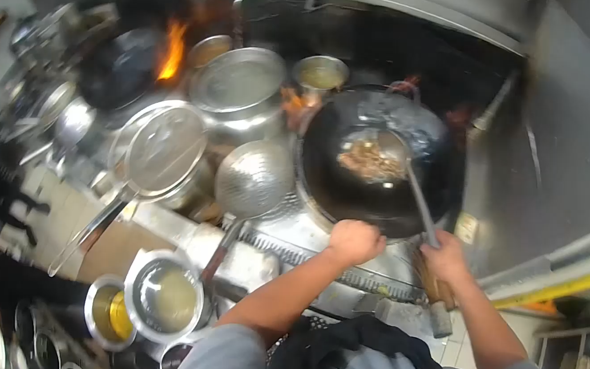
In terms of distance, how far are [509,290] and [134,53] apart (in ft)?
4.834

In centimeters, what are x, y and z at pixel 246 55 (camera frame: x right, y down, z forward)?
(-17.1, -43.3, 84.4)

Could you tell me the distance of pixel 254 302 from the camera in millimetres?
371

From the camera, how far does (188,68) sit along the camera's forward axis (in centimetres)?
93.7

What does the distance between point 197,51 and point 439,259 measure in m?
1.057

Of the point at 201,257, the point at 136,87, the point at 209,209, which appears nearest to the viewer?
the point at 201,257

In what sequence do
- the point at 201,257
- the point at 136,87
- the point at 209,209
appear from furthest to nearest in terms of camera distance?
the point at 136,87
the point at 209,209
the point at 201,257

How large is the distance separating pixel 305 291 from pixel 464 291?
0.872 ft

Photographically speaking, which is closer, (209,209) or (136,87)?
(209,209)

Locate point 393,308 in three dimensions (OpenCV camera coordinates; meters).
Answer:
(0.232, 0.299, 0.578)

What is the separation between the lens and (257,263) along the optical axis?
0.592m

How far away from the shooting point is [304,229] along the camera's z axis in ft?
2.490

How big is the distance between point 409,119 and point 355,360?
0.679 m

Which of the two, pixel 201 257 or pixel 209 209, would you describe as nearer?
pixel 201 257

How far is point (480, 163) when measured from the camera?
2.322ft

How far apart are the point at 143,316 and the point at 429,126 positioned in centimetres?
106.5

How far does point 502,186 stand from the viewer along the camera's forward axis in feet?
1.822

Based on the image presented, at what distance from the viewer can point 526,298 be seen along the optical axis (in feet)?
1.312

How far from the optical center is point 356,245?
0.484 meters

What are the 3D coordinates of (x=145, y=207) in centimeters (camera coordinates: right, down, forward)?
(-44.1, 6.5, 71.5)

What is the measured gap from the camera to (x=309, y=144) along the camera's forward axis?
0.703 m

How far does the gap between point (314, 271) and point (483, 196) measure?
566 mm
